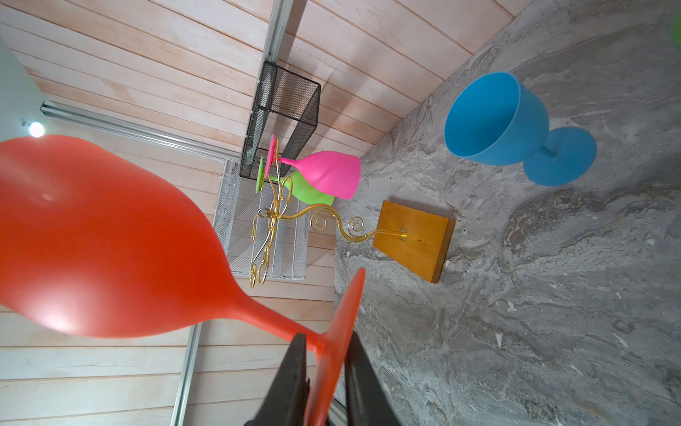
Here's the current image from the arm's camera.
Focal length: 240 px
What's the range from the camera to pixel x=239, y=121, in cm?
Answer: 75.0 cm
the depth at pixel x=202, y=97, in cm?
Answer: 67.0 cm
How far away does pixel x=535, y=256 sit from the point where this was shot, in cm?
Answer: 32.3 cm
